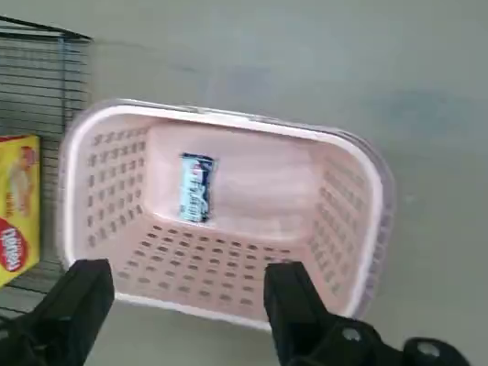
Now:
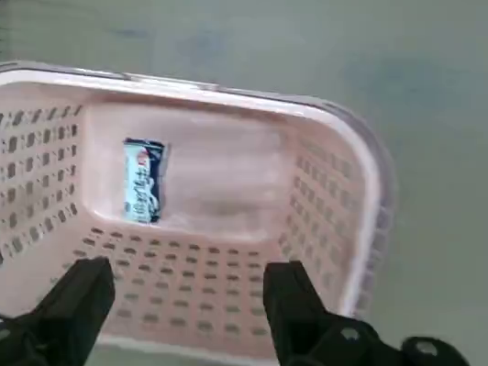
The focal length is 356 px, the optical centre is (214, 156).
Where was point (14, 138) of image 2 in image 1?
[106, 153]
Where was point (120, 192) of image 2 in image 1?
[177, 196]
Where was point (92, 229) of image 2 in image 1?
[153, 226]
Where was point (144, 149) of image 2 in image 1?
[197, 162]
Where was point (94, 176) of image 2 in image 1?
[156, 183]
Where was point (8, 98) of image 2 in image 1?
[109, 124]
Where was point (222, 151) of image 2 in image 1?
[261, 165]
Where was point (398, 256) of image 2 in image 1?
[414, 260]
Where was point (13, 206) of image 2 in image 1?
[102, 204]
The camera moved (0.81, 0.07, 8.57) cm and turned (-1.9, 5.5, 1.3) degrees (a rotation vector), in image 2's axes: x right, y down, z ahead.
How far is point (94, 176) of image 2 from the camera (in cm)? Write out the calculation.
In image 1: (156, 183)
Lens distortion: small
Without the rotation = (156, 183) rotated by (1.9, -5.5, -1.3) degrees = (121, 173)
Shift in x = 121 - 94 = 27 px
Pixels from centre = 121 - 214 = -93 px
Depth = (focal length * move right - pixels from centre * move ahead) / shift = (356 * 0.81 - (-93) * 8.57) / 27 = (288.36 - (-797.01)) / 27 = 1085.37 / 27 = 40.2 cm
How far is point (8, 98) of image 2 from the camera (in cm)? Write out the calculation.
In image 1: (109, 124)
Lens distortion: small
Without the rotation = (109, 124) rotated by (1.9, -5.5, -1.3) degrees = (69, 114)
Shift in x = 69 - 8 = 61 px
Pixels from centre = 69 - 214 = -145 px
Depth = (focal length * move right - pixels from centre * move ahead) / shift = (356 * 0.81 - (-145) * 8.57) / 61 = (288.36 - (-1242.65)) / 61 = 1531.01 / 61 = 25.1 cm
